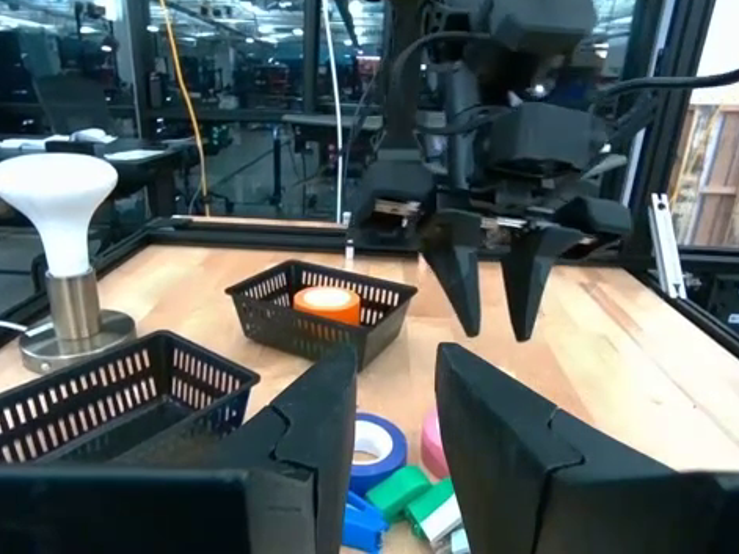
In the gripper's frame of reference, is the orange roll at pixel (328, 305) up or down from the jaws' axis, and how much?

136 millimeters down.

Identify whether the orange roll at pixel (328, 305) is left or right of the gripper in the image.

Left.

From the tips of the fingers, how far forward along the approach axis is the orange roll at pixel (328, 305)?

354 millimeters.

